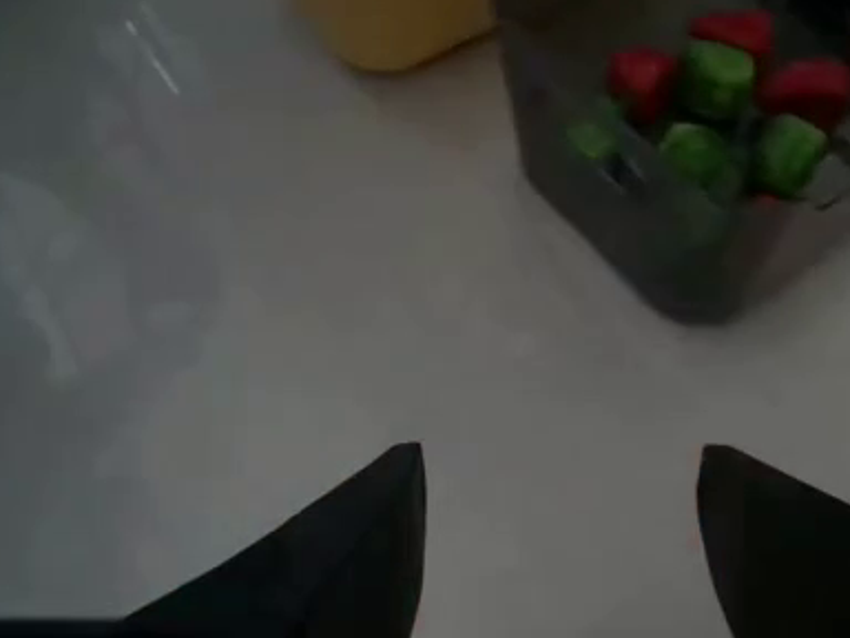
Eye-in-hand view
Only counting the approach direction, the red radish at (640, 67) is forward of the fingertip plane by 8.8 inches.
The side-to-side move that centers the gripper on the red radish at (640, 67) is 1.8 inches to the right.
